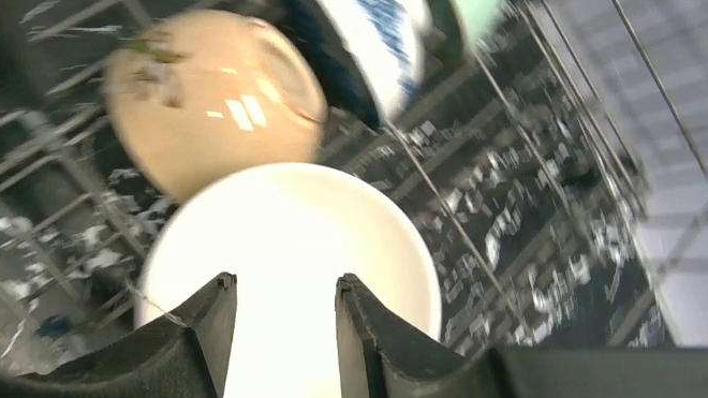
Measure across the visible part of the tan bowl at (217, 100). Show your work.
Physical size ≈ 9.4 cm
Edge pixels: (115, 129), (308, 67)
Size in the image = √((308 - 115)² + (129 - 67)²) = 203 px
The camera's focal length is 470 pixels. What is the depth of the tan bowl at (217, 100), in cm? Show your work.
Distance = focal length · physical size / size in the image = 470 · 9.4 / 203 = 21.8 cm
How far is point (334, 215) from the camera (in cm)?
20.8
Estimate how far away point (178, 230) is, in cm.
17.7
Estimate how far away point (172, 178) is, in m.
0.21
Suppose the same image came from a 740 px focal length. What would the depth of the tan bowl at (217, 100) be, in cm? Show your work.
Distance = focal length · physical size / size in the image = 740 · 9.4 / 203 = 34.3 cm
